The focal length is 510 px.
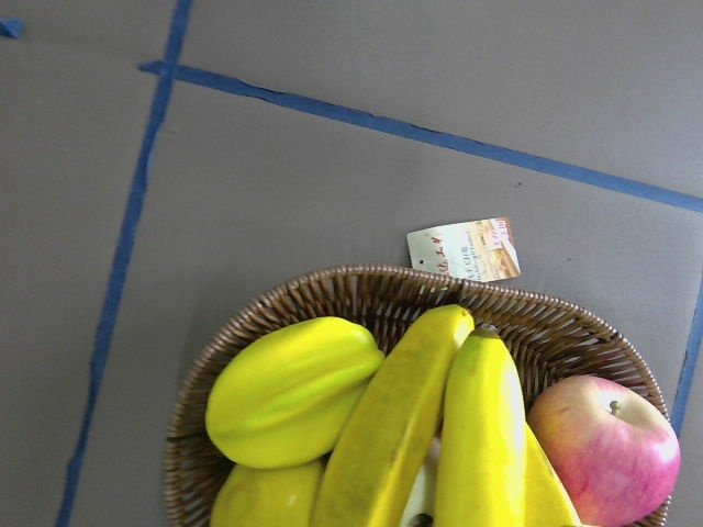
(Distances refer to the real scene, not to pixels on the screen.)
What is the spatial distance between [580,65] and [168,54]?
27.8 cm

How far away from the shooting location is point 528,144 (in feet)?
1.153

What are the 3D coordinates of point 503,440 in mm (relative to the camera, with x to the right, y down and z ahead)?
(72, 85, 242)

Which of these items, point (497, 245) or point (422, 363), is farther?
point (497, 245)

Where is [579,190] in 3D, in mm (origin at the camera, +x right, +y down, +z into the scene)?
(159, -50, 357)

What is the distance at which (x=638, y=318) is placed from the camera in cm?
36.5

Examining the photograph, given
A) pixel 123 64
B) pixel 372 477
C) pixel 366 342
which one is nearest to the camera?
pixel 372 477

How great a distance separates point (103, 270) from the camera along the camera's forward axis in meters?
0.320

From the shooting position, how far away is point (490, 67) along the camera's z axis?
13.65 inches

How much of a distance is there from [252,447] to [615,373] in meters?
0.233

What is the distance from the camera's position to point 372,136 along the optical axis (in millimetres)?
338

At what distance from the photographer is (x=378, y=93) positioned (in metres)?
0.338

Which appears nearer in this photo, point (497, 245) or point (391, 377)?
point (391, 377)

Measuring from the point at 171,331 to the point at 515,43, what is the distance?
0.986 feet

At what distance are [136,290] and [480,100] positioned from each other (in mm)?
259

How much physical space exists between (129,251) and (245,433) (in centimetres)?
14.2

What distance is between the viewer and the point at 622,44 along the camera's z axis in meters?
0.358

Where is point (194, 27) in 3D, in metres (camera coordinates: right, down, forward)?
(-0.100, -0.149, 0.322)

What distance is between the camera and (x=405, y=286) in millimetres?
302

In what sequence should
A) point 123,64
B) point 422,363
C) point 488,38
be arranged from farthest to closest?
point 488,38
point 123,64
point 422,363

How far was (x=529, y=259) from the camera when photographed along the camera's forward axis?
1.159 ft

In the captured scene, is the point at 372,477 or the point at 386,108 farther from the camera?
the point at 386,108

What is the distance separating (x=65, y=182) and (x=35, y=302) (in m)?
0.077
